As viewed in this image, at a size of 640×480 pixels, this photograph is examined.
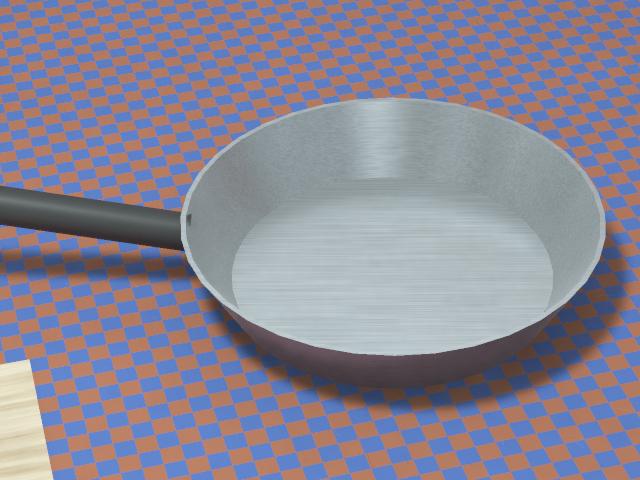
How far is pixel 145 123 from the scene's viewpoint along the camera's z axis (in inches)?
47.50

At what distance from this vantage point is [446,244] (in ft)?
3.586

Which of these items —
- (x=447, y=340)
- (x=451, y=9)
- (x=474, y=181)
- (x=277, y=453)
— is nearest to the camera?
(x=277, y=453)

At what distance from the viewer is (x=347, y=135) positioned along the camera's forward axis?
3.746ft

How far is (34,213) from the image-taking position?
3.416 feet

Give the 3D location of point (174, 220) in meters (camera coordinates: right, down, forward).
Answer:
(-0.082, -0.011, 1.050)

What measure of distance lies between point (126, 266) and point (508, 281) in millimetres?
223

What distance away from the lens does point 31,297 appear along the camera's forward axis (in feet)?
3.505

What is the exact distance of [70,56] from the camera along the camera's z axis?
1.273 m

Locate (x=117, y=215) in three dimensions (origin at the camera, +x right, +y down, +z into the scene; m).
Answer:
(-0.114, -0.014, 1.046)

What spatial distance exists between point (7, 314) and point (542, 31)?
445 millimetres

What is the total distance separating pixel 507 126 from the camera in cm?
112.0

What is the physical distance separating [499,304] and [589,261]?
60 millimetres

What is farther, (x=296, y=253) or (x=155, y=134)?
(x=155, y=134)

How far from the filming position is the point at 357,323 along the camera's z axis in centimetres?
103.8

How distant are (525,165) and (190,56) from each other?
0.906 feet
